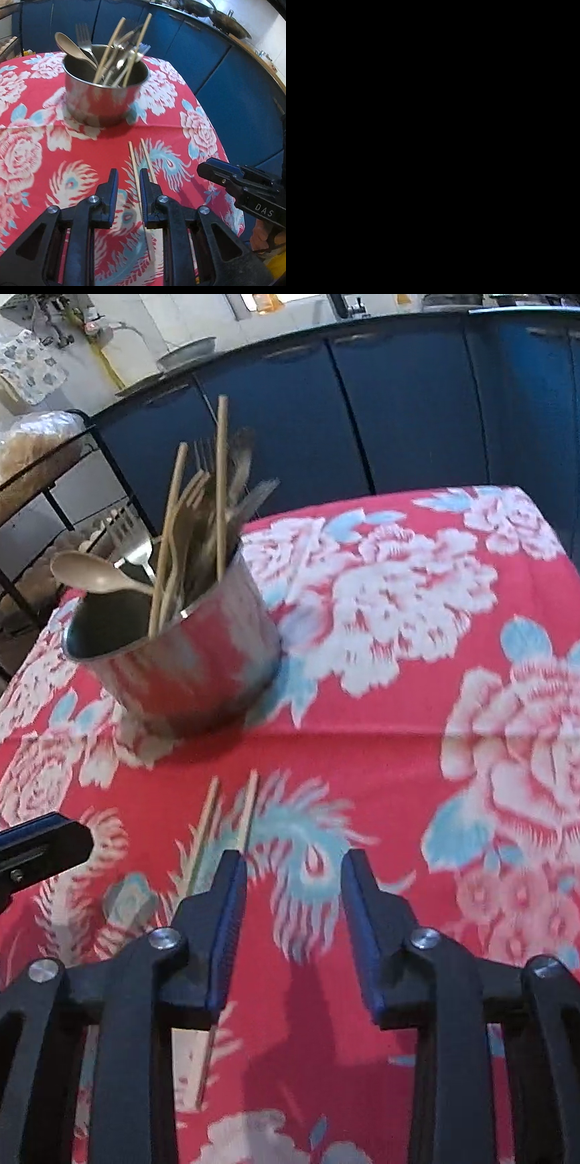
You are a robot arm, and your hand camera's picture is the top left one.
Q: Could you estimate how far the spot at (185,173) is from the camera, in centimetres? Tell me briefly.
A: I'd say 21 cm.
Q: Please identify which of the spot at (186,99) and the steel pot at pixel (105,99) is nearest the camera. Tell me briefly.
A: The steel pot at pixel (105,99) is closer to the camera.
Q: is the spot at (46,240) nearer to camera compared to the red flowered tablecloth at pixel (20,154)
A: Yep.
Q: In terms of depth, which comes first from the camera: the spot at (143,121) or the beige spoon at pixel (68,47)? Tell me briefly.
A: Going with the beige spoon at pixel (68,47).
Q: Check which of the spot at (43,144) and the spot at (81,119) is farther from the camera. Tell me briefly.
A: the spot at (81,119)
